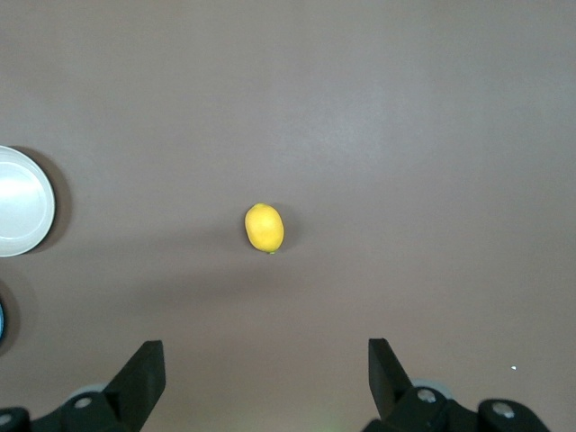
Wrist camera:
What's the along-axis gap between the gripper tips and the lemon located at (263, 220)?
15.8 inches.

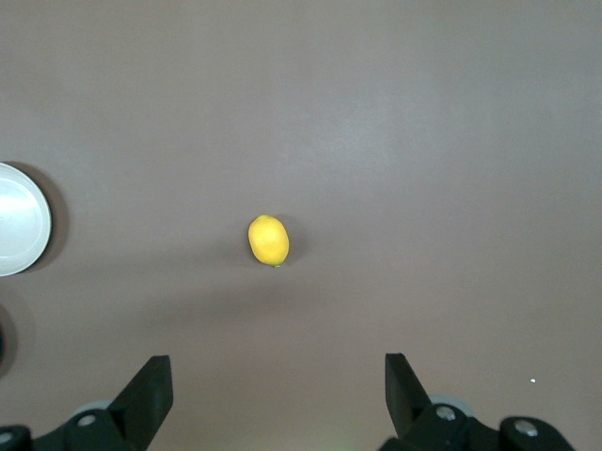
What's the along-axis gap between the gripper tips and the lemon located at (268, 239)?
15.9 inches.

